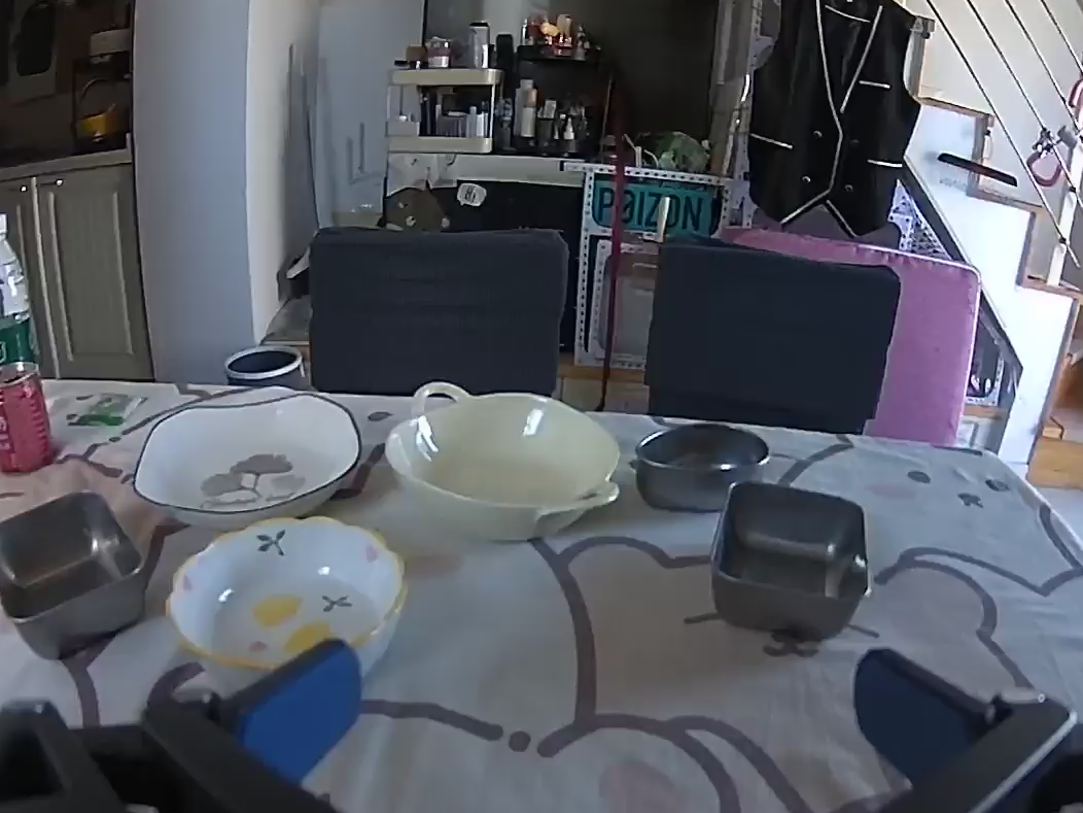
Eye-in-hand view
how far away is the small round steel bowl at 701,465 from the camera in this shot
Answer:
Looks like 0.648 meters.
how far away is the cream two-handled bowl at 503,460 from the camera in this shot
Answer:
Looks like 0.631 meters.
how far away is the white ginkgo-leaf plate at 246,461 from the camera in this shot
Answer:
Looks like 0.613 meters.
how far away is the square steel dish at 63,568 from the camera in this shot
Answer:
Looks like 0.451 meters.
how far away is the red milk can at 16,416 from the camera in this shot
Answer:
Looks like 0.538 meters.
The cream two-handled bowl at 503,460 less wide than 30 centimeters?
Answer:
yes
